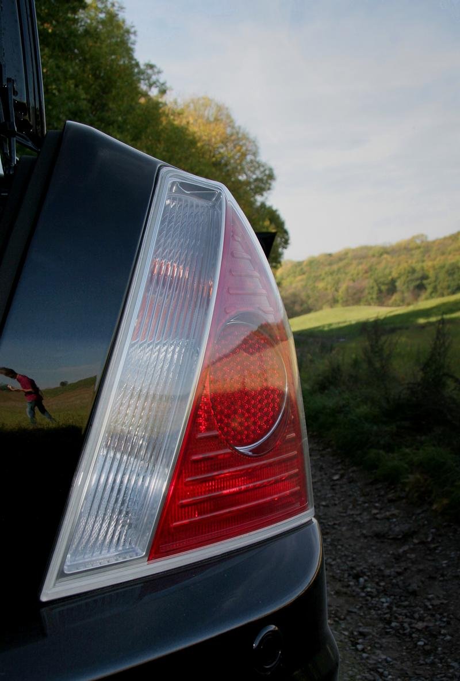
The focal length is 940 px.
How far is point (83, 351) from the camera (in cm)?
93.2
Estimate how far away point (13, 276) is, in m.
0.95
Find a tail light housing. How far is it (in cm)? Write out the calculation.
Position in the image: (188, 406)
Opposite edges: (150, 573), (225, 189)
Apparent size = sqrt((225 - 150)^2 + (573 - 189)^2) = 391 px
Real size: about 41.0 cm
Depth = focal length * real size / apparent size = 940 * 41.0 / 391 = 98.6 cm
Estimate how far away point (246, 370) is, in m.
1.02
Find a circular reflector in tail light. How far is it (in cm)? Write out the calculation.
Position in the image: (247, 387)
Opposite edges: (243, 321), (252, 453)
Apparent size = sqrt((252 - 243)^2 + (453 - 321)^2) = 132 px
Real size: about 14.3 cm
Depth = focal length * real size / apparent size = 940 * 14.3 / 132 = 101.8 cm
